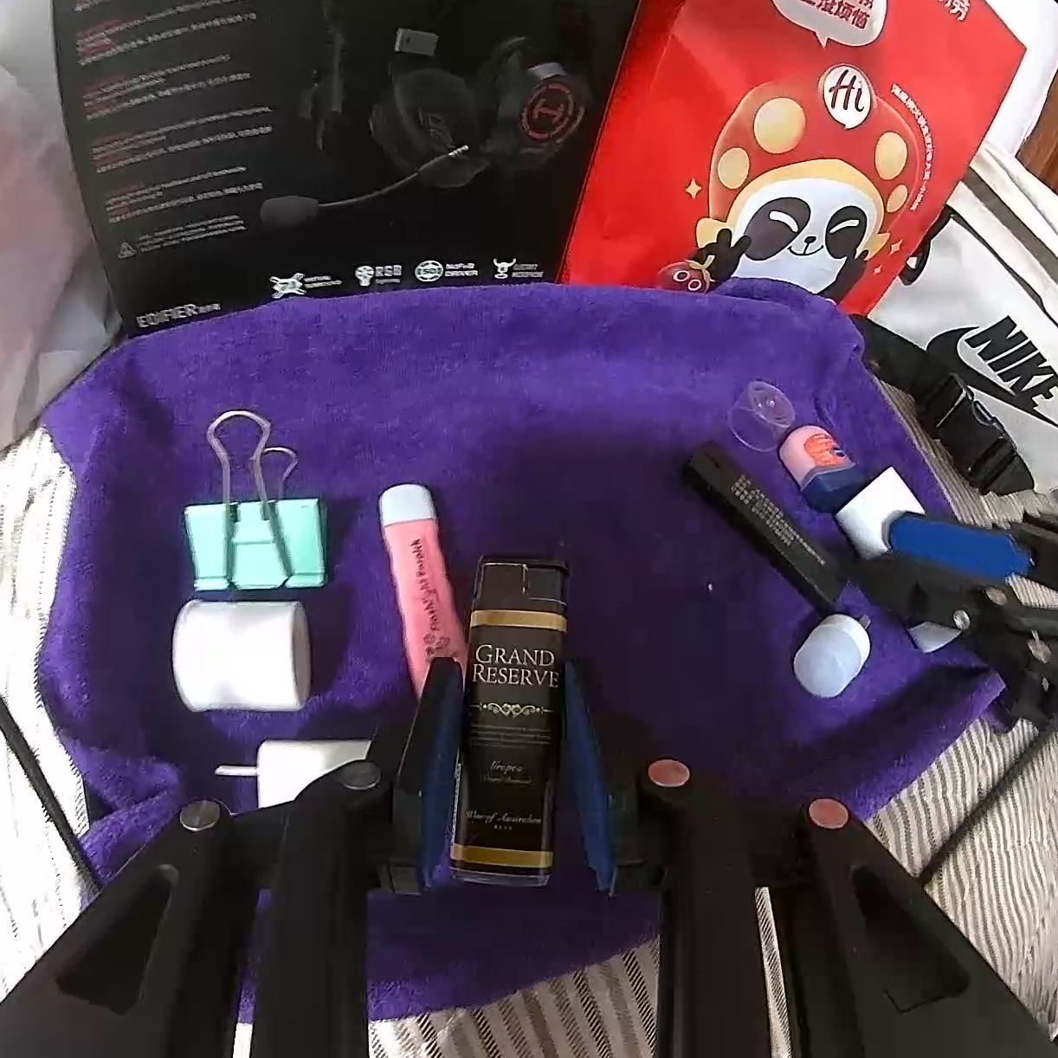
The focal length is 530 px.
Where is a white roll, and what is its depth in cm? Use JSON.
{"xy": [241, 656], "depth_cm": 11.4}
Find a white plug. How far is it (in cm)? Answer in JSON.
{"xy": [299, 764], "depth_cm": 10.7}
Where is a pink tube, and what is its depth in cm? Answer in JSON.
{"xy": [421, 577], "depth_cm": 14.9}
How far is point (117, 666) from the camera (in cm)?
10.7
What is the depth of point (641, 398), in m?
0.215
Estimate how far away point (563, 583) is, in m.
0.128
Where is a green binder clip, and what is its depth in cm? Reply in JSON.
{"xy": [256, 543], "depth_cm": 14.2}
